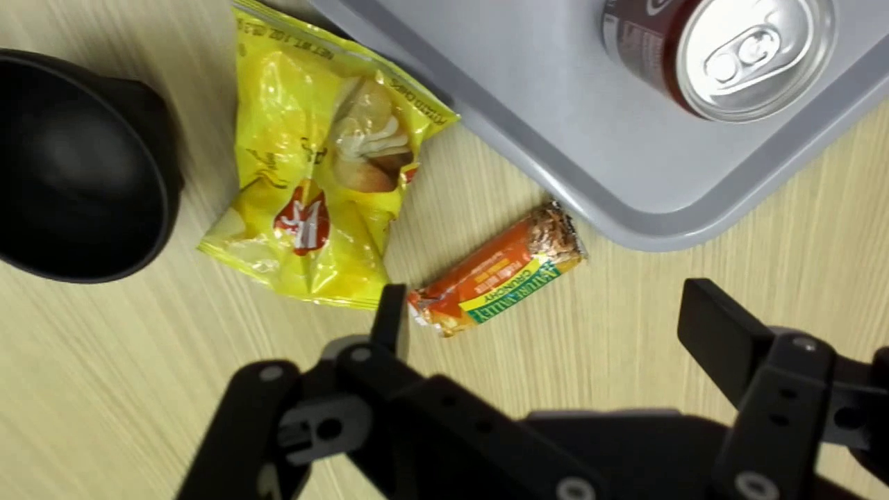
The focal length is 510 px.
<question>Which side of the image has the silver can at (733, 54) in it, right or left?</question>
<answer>right</answer>
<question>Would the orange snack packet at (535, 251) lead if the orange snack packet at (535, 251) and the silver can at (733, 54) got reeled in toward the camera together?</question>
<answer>no</answer>
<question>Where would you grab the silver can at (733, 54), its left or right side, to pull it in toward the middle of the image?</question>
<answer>left</answer>
